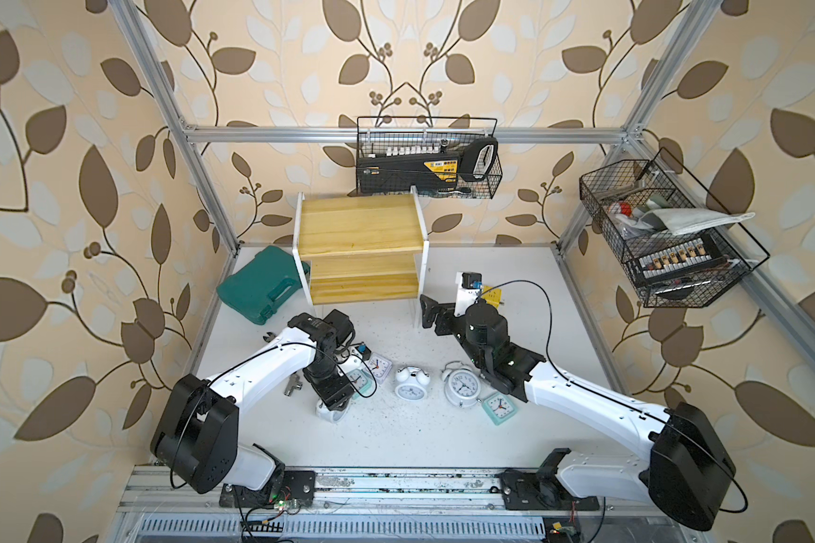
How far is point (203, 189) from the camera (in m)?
1.06
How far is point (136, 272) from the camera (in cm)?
79.1
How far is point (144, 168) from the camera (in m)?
0.81
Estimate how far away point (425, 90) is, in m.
0.86
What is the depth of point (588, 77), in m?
0.84
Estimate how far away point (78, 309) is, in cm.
63.8
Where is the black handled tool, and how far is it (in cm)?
(472, 150), 84.1 cm
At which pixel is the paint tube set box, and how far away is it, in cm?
(692, 255), 66.8 cm
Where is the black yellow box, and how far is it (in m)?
(392, 172), 0.846 m
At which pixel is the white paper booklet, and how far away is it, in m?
(678, 221), 0.647 m
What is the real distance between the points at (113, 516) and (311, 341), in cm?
61.1
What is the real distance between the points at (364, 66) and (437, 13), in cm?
18.7
